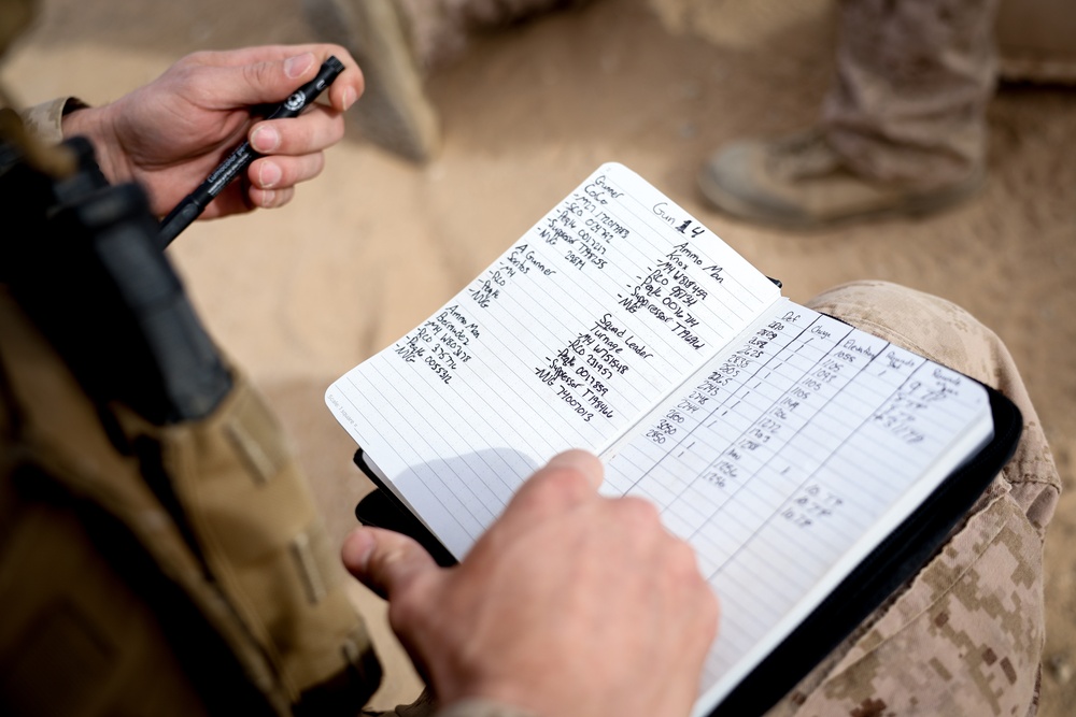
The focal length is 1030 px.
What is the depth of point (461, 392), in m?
0.488
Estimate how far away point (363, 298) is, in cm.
95.4
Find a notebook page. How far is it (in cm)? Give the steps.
Location: (549, 350)
Edges: (381, 470), (710, 234)
Size in pixels = √((710 − 381)² + (470 − 234)²) = 405 px
True size ≈ 19.1 cm
Depth = focal length × true size / size in pixels = 1030 × 19.1 / 405 = 48.6 cm
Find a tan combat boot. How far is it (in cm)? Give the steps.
Location: (812, 185)
Edges: (698, 176), (974, 194)
Size in pixels = √((974 − 698)² + (194 − 176)²) = 277 px
True size ≈ 26.1 cm
Depth = focal length × true size / size in pixels = 1030 × 26.1 / 277 = 97.1 cm
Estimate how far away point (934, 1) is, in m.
0.838
